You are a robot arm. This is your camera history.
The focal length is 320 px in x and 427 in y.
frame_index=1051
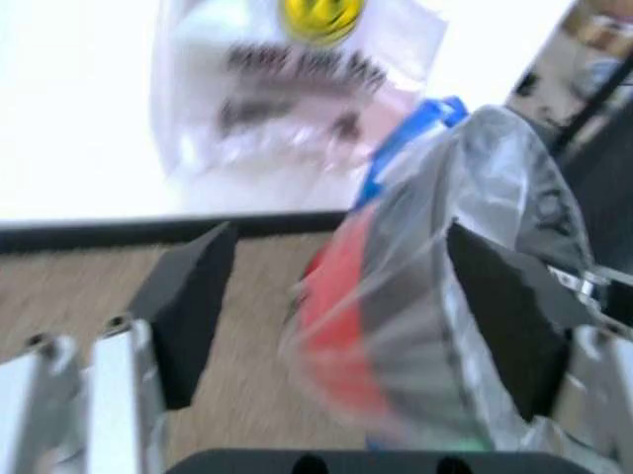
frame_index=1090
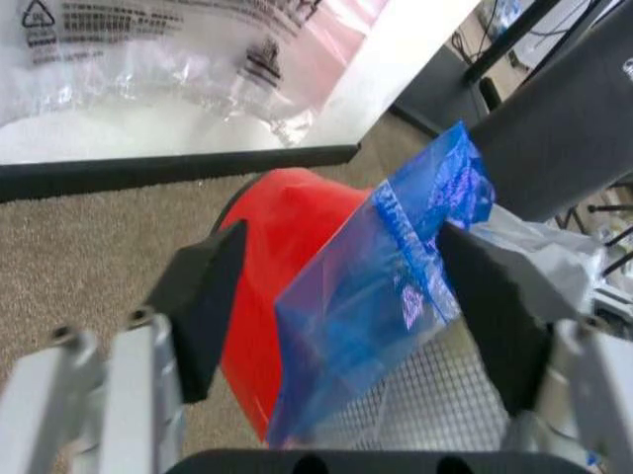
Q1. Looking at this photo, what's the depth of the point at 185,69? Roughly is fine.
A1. Approximately 308 mm.

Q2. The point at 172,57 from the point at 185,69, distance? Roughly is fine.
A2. Approximately 18 mm.

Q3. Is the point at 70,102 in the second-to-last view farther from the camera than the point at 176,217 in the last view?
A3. No.

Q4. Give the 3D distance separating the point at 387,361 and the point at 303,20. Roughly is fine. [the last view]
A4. Approximately 261 mm.

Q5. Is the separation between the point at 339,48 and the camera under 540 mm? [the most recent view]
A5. Yes.

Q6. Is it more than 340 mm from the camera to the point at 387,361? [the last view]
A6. No.

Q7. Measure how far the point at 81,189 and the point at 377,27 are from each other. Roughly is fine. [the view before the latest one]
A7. Approximately 430 mm.

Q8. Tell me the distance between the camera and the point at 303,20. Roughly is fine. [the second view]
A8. Approximately 307 mm.

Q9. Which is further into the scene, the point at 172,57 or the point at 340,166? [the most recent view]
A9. The point at 340,166.

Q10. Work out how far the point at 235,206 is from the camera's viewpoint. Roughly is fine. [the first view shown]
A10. Approximately 576 mm.

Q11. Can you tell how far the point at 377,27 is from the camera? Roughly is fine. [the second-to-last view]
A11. Approximately 410 mm.

